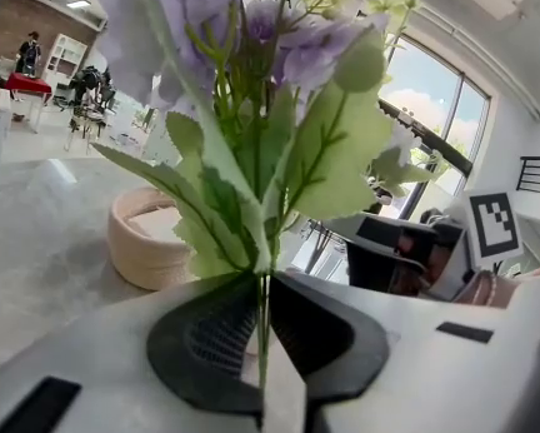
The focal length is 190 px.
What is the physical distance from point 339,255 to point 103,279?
10.841 ft

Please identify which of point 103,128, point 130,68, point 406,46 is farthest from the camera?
point 103,128

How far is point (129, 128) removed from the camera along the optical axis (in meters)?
3.218

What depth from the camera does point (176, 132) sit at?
0.090m

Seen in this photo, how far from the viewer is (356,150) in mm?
85

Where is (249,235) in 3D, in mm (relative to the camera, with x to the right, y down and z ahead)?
(-11, 11, 104)

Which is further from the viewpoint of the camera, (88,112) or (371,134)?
(88,112)

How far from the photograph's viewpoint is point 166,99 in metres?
0.083

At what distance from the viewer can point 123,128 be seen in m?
3.188

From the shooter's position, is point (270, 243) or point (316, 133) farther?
point (270, 243)

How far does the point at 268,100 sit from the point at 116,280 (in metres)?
0.291

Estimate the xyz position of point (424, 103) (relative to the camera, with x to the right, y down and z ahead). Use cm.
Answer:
(296.1, -196.4, 258.8)

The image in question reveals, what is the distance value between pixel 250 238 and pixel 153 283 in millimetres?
213

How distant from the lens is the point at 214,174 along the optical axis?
0.095 metres

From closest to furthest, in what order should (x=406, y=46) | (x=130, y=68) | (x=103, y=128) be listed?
1. (x=130, y=68)
2. (x=406, y=46)
3. (x=103, y=128)

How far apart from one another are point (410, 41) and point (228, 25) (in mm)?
4853

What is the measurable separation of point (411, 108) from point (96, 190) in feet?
13.931

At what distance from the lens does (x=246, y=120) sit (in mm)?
90

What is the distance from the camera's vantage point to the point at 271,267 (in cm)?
11.1

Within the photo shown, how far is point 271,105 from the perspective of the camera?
0.290 ft

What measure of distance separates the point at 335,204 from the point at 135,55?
0.451ft

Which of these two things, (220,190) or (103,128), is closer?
(220,190)

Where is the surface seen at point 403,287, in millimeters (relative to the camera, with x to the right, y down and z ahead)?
(130, 74, 167)
